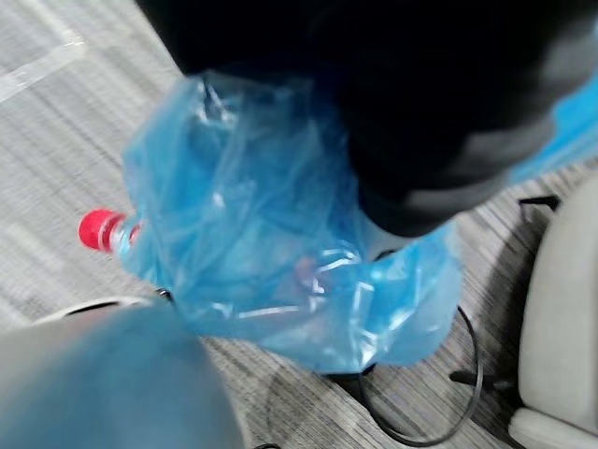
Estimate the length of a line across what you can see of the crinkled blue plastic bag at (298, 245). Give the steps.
Real span: about 12.4 cm
Edge pixels: (156, 115), (420, 358)
Apparent span = sqrt((420 - 156)^2 + (358 - 115)^2) = 359 px
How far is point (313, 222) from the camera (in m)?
0.070
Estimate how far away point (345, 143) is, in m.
0.061
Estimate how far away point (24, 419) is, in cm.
8.4
